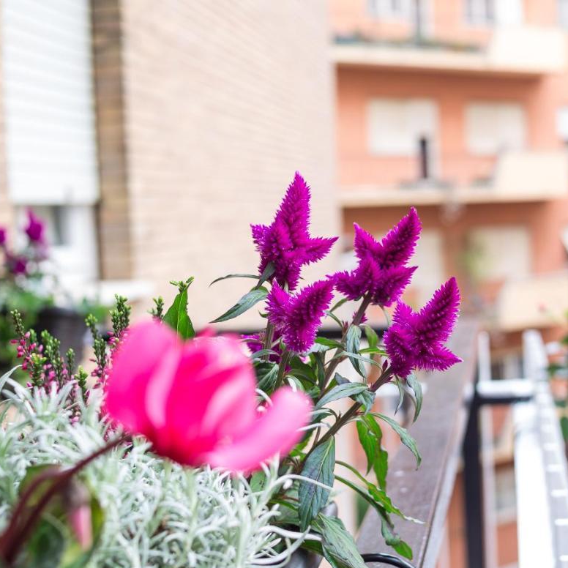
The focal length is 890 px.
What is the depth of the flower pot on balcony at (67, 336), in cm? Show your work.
Edges: (34, 326), (85, 336)
Physical span ≈ 12.0 cm
Span in pixels = √((85 − 34)² + (336 − 326)²) = 52 px
Distance = focal length × physical span ÷ span in pixels = 890 × 12.0 ÷ 52 = 205.4 cm
